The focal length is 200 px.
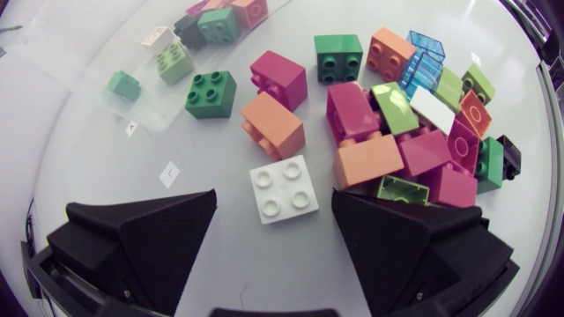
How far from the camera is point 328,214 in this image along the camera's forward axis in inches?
4.43

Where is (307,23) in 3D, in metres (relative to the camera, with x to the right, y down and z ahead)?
(0.034, -0.121, 0.173)

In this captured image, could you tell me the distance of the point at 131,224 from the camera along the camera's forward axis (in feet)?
0.133

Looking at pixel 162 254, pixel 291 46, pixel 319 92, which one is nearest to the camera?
pixel 162 254

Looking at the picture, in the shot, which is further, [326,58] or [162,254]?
[326,58]

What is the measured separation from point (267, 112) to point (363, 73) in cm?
9.0

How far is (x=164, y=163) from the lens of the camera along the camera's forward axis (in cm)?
14.8

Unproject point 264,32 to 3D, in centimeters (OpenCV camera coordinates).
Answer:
(-0.9, -11.2, 17.9)

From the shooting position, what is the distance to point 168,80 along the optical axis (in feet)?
0.448

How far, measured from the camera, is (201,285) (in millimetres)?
108

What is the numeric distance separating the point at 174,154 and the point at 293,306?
0.143m

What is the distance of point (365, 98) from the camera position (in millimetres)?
100

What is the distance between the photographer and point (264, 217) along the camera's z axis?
0.101 meters

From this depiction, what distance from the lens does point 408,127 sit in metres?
0.089

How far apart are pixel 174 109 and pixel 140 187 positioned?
0.077m

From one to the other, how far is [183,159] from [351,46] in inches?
5.81

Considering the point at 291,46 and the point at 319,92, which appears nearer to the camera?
the point at 319,92

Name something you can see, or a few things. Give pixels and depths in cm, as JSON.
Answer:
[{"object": "white brick", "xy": [284, 188], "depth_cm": 10.4}]
